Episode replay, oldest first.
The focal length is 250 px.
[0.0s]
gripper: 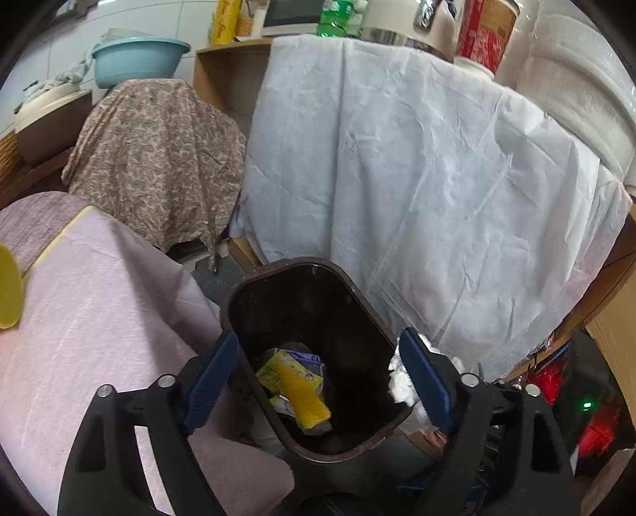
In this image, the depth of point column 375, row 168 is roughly 13.0in.
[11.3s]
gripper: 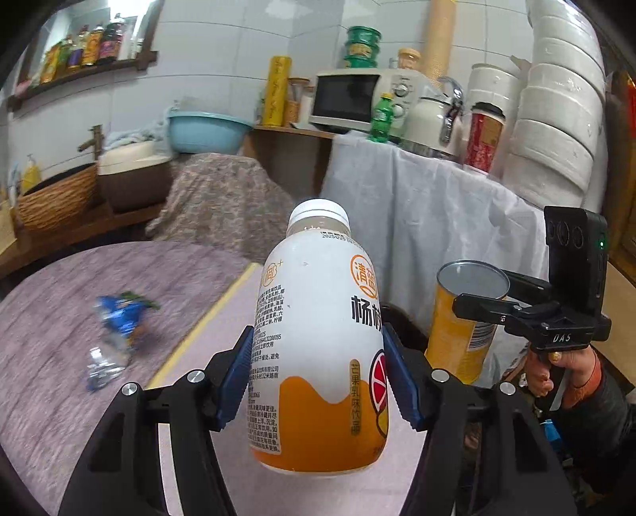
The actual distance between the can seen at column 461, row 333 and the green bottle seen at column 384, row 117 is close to 24.6in.
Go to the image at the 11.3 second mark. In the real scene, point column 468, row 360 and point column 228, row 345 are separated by 9.7in, point to point.
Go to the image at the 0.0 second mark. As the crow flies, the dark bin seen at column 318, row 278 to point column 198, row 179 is 20.7in.
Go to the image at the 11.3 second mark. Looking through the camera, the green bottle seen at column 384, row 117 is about 22.5in away.
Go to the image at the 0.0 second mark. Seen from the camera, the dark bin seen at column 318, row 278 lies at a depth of 16.6in.
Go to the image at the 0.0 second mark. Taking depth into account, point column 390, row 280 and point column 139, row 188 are 27.0in apart.
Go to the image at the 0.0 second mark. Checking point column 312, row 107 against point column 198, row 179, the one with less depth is point column 312, row 107.
